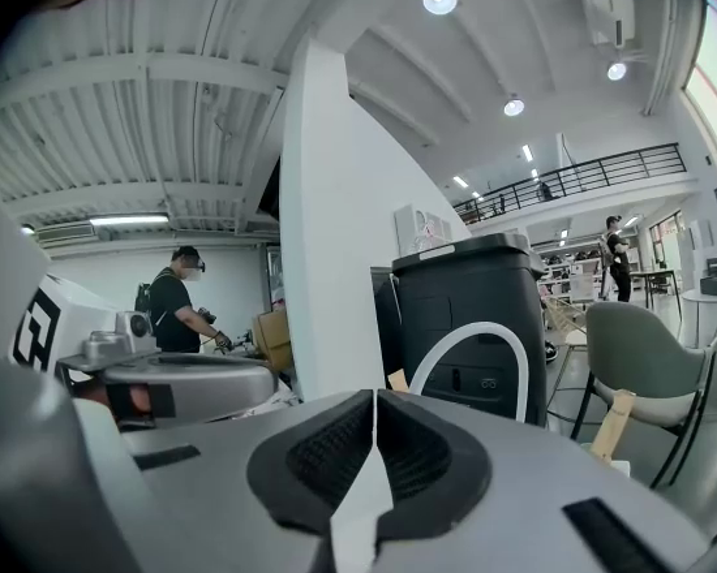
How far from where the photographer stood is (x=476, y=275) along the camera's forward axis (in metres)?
0.56

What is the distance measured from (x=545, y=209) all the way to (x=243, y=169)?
6109 millimetres

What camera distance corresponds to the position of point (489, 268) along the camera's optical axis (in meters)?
0.54

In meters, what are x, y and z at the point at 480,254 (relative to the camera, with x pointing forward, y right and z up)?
(0.556, 0.387, 0.105)

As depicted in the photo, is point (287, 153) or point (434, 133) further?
point (434, 133)

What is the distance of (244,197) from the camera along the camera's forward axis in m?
2.33

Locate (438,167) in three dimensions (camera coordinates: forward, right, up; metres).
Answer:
(5.201, 2.384, 3.677)

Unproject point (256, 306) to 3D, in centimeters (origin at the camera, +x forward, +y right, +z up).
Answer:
(333.3, -183.0, -35.2)

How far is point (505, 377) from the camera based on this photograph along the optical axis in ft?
1.61

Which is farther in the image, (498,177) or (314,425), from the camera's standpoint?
(498,177)

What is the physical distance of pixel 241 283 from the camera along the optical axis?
10.745ft

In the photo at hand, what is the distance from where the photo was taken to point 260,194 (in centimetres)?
231.3

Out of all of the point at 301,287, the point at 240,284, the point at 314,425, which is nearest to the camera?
the point at 314,425

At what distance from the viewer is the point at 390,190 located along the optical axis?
87.31 inches

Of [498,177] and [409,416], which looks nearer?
[409,416]

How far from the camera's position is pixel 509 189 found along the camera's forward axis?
4307mm

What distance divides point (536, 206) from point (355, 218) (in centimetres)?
554.0

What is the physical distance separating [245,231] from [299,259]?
3.28 metres

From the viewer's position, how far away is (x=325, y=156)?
622mm

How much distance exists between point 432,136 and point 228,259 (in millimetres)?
5895

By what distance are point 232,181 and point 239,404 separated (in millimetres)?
2999

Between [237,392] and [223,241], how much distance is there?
3903 mm

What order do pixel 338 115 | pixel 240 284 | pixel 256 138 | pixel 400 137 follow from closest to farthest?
pixel 338 115
pixel 256 138
pixel 240 284
pixel 400 137
